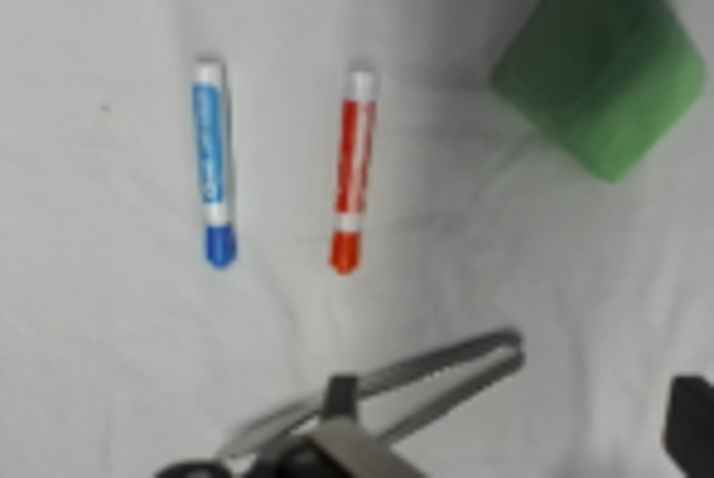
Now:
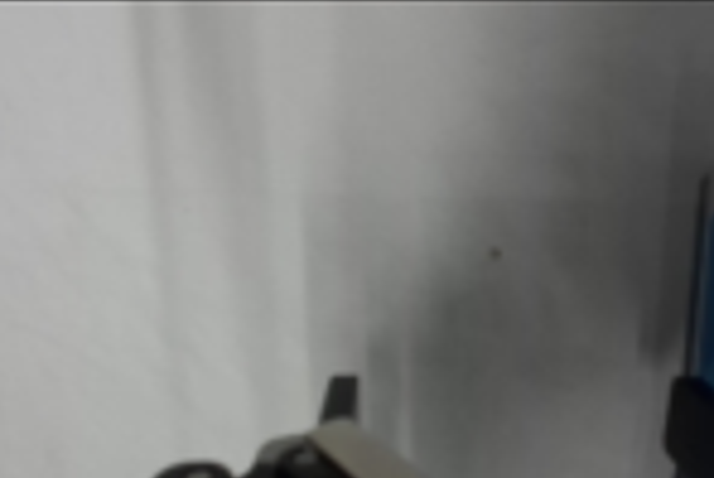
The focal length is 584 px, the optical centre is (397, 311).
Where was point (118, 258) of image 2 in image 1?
out of view
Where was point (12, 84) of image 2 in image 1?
out of view
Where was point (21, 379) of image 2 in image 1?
out of view
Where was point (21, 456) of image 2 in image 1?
out of view
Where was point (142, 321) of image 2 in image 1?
out of view
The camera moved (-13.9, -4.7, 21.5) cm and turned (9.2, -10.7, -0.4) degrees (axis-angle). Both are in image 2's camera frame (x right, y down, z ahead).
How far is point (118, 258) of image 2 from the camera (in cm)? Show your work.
Match in image 1: out of view, so can't triangulate
Depth by eye ≈ 22.5 cm
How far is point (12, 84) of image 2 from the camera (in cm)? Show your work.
Match in image 1: out of view, so can't triangulate
Depth by eye ≈ 22.1 cm
